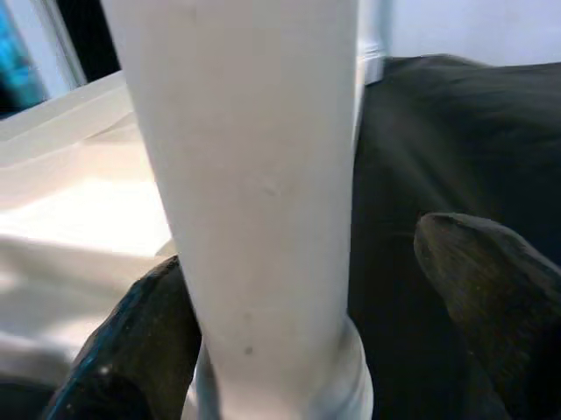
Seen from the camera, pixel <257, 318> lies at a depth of 2.5 in.
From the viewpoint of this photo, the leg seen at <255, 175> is 2.1 in away.
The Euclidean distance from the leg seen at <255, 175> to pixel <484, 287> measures 2.0 in.
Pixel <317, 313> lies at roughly 2.6 in from the camera.
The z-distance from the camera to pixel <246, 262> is 2.3 in.
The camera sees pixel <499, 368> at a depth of 2.6 in.
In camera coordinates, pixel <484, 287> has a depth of 2.8 in.
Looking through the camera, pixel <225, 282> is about 2.4 in away.
